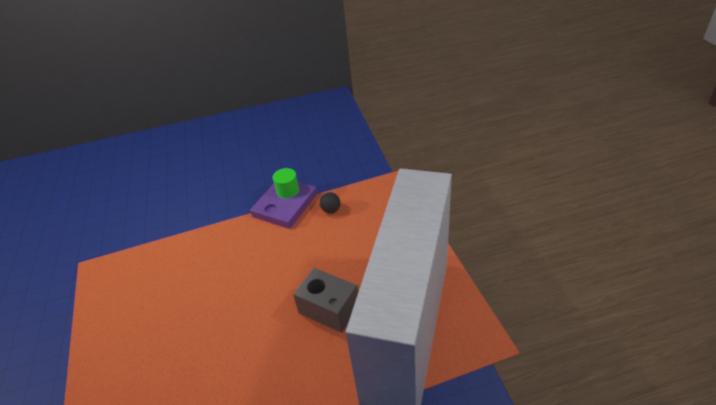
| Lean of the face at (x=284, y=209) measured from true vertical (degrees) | 90° |
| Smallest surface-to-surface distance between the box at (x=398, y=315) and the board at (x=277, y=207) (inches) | 7.6 inches |
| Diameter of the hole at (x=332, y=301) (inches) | 0.4 inches |
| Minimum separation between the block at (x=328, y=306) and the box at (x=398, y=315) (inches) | 1.6 inches |
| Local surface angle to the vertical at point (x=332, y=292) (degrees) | 90° |
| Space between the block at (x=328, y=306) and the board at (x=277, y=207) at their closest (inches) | 5.1 inches |
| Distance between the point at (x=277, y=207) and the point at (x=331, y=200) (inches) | 3.7 inches |
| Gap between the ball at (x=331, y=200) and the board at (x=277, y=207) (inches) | 1.0 inches |
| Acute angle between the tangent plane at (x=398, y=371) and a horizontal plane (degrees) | 90° |
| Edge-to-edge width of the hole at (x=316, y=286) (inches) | 1.0 inches |
